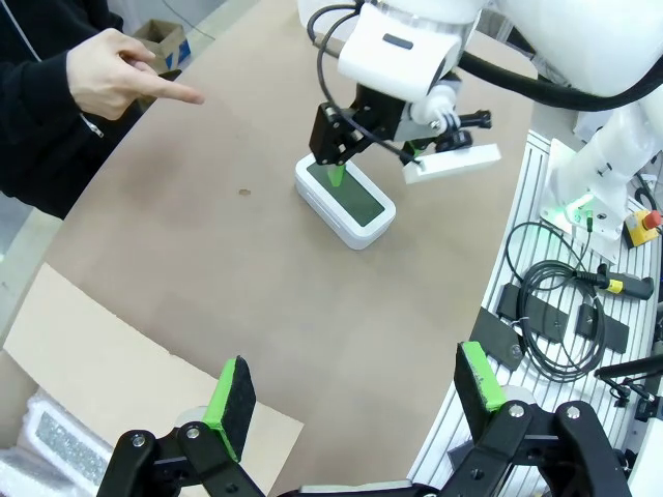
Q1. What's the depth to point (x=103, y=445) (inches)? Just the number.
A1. 12.7

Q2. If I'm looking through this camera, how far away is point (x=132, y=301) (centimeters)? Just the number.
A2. 38.5

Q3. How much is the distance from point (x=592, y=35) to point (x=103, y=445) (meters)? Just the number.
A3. 0.546

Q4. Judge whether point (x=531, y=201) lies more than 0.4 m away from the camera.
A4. Yes.

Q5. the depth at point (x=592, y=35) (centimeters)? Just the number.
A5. 14.2

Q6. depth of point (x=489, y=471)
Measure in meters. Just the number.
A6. 0.074

